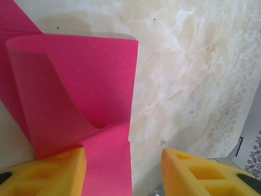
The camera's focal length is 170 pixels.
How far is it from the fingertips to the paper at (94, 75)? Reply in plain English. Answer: The paper at (94, 75) sits 1.8 in from the gripper's fingertips.
